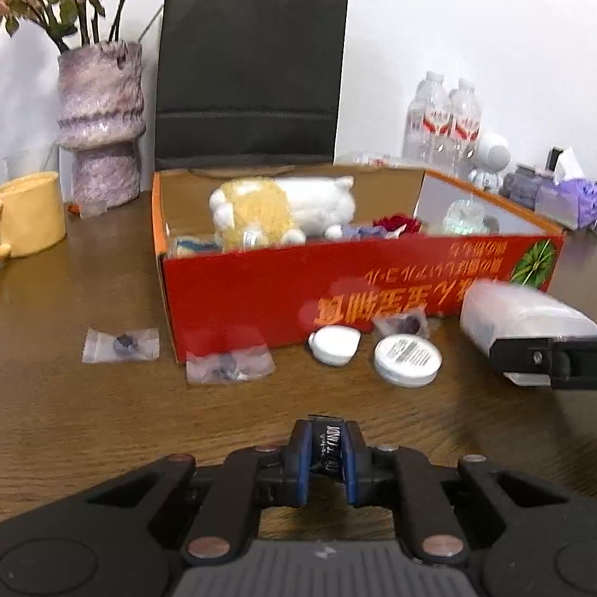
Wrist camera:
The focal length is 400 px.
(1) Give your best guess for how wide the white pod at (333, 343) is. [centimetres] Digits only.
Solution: 3.0
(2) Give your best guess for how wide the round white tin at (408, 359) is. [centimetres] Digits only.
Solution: 4.1
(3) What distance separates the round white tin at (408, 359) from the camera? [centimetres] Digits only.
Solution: 23.7
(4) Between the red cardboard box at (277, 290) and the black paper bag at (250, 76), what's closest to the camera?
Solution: red cardboard box
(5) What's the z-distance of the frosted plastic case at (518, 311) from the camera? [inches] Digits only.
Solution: 8.2
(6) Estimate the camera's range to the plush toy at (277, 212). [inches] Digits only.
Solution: 10.6
